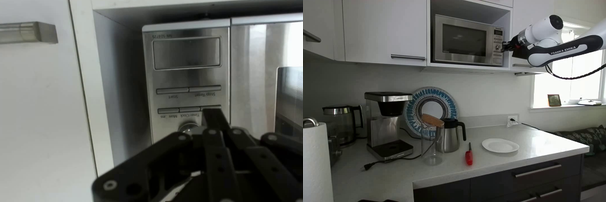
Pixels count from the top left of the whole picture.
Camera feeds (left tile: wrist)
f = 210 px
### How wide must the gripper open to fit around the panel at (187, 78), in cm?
8.5 cm

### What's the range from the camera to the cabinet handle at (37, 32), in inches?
6.7 in

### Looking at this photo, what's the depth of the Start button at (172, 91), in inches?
8.7 in

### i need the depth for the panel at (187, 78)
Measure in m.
0.219 m

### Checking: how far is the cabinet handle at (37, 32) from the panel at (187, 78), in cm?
13.6 cm

